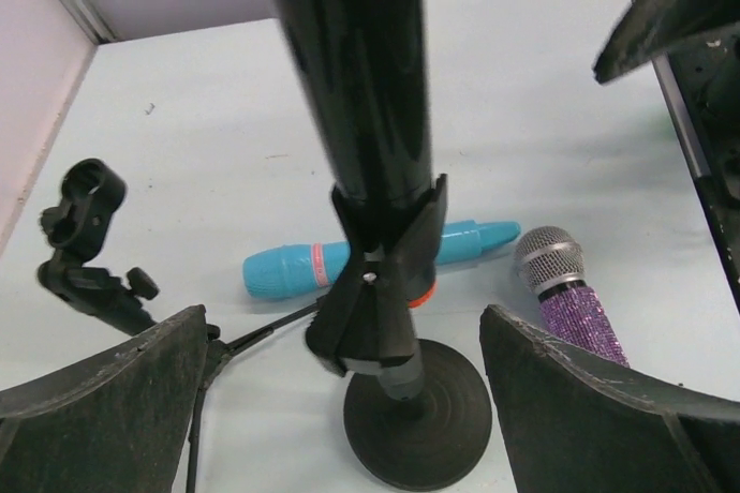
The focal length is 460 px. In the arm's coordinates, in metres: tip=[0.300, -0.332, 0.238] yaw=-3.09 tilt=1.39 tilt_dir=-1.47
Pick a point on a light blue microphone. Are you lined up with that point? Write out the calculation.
Light blue microphone: pixel (290, 270)
Spot straight below the gripper: (347, 322)
Offset right in the image: about -0.090 m
Offset up in the image: about 0.123 m
Image right, in the arm's axes = (cos(yaw), sin(yaw)) = (cos(-3.09), sin(-3.09)) = (-0.999, -0.052)
Image up, in the arm's axes = (-sin(yaw), cos(yaw)) = (0.052, -0.999)
Move = offset right * image right + offset up * image up = -0.090 * (-0.999, -0.052) + 0.123 * (0.052, -0.999) = (0.096, -0.118) m
Target = tip + move = (0.300, -0.332) + (0.096, -0.118) = (0.396, -0.450) m
Distance to move = sqrt(0.096^2 + (-0.118)^2) = 0.152 m
Lined up (within 0.02 m)? 0.152 >= 0.02, so no
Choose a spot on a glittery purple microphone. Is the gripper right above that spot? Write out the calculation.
Glittery purple microphone: pixel (548, 251)
Spot straight below the gripper: (347, 322)
Offset right in the image: about 0.113 m
Offset up in the image: about 0.116 m
Image right, in the arm's axes = (cos(yaw), sin(yaw)) = (cos(-3.09), sin(-3.09)) = (-0.999, -0.052)
Image up, in the arm's axes = (-sin(yaw), cos(yaw)) = (0.052, -0.999)
Move = offset right * image right + offset up * image up = 0.113 * (-0.999, -0.052) + 0.116 * (0.052, -0.999) = (-0.107, -0.122) m
Target = tip + move = (0.300, -0.332) + (-0.107, -0.122) = (0.193, -0.454) m
Distance to move = sqrt((-0.107)^2 + (-0.122)^2) = 0.162 m
Lined up (within 0.02 m)? 0.162 >= 0.02, so no
